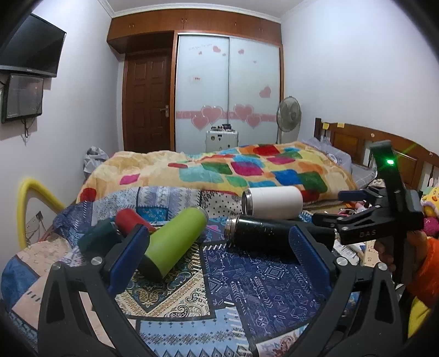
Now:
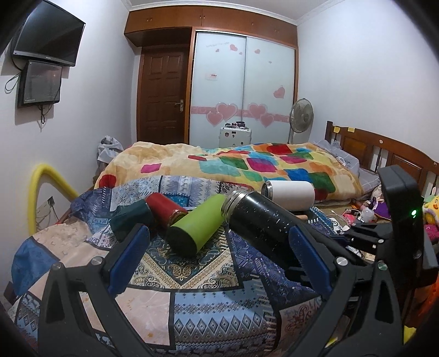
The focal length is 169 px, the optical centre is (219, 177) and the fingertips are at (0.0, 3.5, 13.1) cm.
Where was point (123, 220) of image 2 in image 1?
[91, 241]
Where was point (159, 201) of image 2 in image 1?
[128, 217]
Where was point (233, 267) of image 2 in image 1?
[205, 293]
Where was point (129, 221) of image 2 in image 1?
[96, 241]
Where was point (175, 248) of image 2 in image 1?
[142, 272]
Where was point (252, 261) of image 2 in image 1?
[227, 285]
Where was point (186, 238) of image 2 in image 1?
[149, 263]
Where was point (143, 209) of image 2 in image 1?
[108, 230]
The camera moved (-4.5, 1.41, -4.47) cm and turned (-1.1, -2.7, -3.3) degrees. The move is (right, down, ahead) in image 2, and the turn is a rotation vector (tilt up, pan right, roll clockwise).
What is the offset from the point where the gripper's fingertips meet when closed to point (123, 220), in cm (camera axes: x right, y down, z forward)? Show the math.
Same point in image 1: (91, 241)
Lens distortion: too large to triangulate
Estimated depth ~ 27.5 cm
Right of the camera ~ -18.2 cm
Down from the camera ~ 8.3 cm
From the fingertips = (right, down, depth) - fingertips = (-18.2, 8.3, 27.5) - (0.0, 3.5, 13.1) = (-18.2, 4.8, 14.4) cm
If I closed now, would that point be between the fingertips? no
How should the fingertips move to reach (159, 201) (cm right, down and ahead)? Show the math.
Same point in image 1: (128, 217)
Lens distortion: too large to triangulate
Estimated depth ~ 35.3 cm
Right of the camera ~ -13.3 cm
Down from the camera ~ 5.3 cm
From the fingertips = (right, down, depth) - fingertips = (-13.3, 5.3, 35.3) - (0.0, 3.5, 13.1) = (-13.3, 1.8, 22.2) cm
If I closed now, would that point be between the fingertips? no
